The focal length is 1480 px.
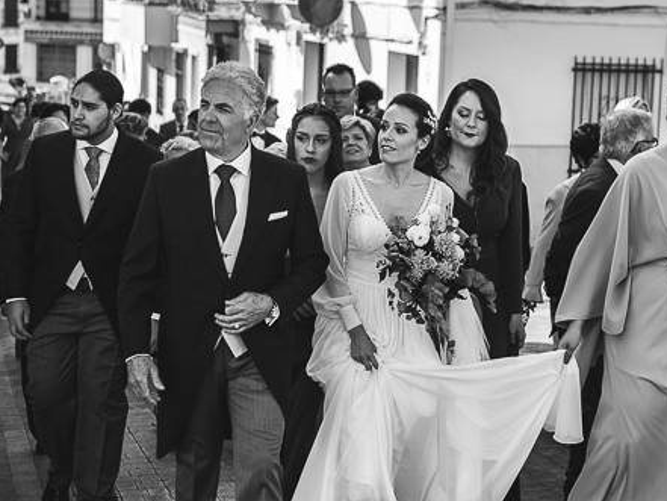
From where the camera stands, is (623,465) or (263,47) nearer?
(623,465)

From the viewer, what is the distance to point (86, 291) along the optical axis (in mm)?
7093

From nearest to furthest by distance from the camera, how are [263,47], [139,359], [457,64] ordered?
[139,359]
[457,64]
[263,47]

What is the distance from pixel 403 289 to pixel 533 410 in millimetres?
817

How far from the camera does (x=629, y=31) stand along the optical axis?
19229 millimetres

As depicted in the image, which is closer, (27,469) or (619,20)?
(27,469)

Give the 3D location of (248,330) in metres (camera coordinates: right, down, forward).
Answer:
(-0.33, 0.31, 5.79)

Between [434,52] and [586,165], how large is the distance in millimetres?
9483

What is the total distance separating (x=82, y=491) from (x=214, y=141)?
6.99 ft

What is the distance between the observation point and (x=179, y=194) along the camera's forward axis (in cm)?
586

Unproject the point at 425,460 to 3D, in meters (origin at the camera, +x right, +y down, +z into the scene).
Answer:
(0.40, 0.90, 6.35)

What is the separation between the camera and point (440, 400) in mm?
6317

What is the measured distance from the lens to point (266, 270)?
19.4 feet

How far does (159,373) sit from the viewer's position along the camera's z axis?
598 cm

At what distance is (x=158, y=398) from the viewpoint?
237 inches

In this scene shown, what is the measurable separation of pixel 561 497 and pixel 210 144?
306 centimetres

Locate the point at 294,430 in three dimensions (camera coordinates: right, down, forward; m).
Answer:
(-0.18, 0.82, 6.75)

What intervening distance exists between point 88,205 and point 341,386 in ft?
5.68

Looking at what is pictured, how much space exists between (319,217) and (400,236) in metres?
1.37

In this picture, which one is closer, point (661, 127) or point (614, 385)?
point (614, 385)

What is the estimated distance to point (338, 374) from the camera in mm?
6212

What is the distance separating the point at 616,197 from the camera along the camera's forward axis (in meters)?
6.47

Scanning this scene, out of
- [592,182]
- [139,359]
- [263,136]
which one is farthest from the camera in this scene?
[263,136]
